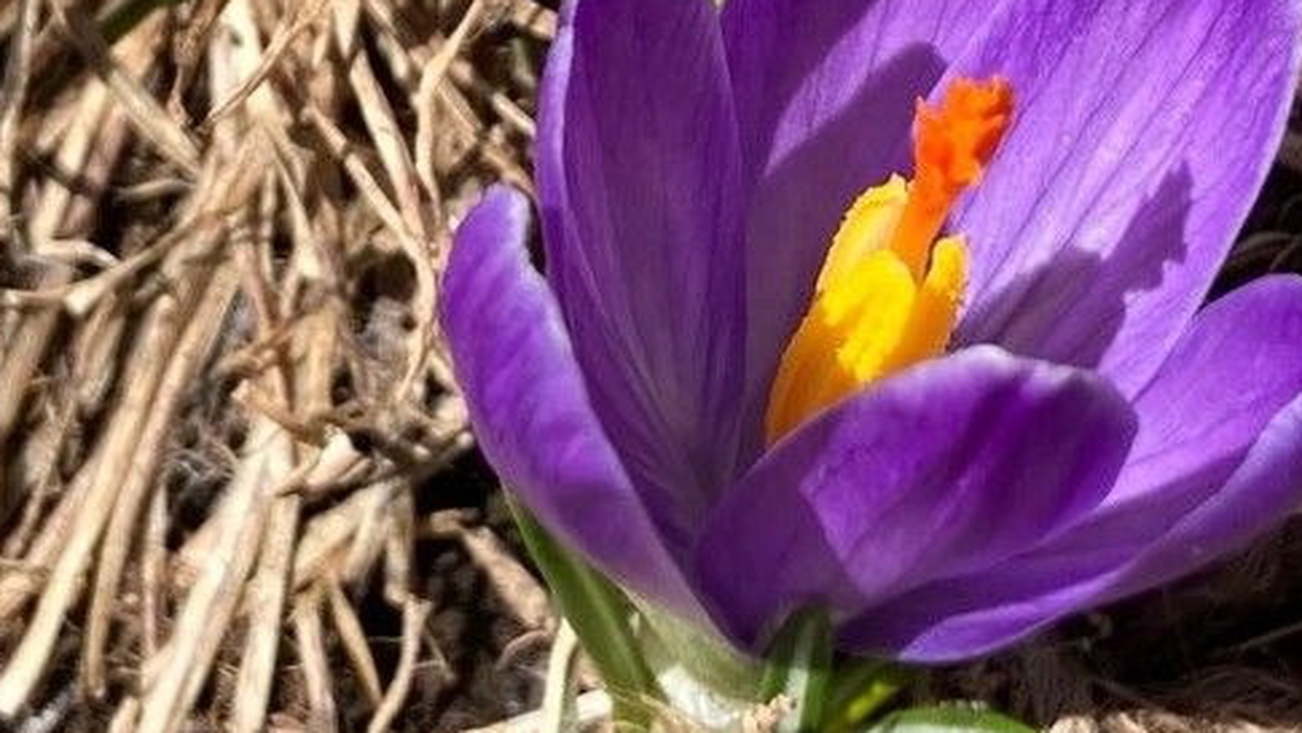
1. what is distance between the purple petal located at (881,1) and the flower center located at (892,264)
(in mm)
19 mm.
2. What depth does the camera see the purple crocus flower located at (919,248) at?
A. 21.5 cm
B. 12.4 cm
A.
